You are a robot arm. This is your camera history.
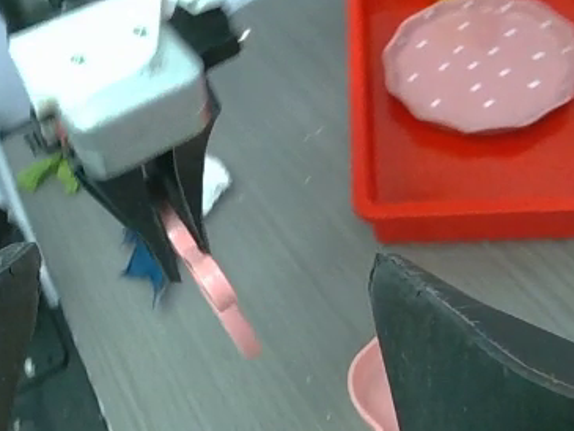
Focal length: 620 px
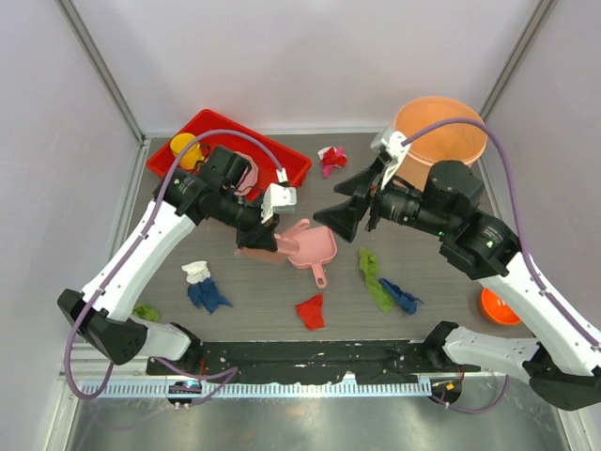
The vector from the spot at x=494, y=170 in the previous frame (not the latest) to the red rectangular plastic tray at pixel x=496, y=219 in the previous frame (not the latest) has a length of 9.5 cm.
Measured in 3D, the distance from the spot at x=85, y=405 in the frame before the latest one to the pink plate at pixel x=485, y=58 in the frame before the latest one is 53.3 cm.
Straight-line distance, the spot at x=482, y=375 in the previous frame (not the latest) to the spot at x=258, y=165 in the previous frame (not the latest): 58.0 cm.
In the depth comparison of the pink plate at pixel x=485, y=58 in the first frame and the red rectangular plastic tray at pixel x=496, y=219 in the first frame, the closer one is the red rectangular plastic tray.
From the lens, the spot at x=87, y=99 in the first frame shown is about 16.4 cm away.
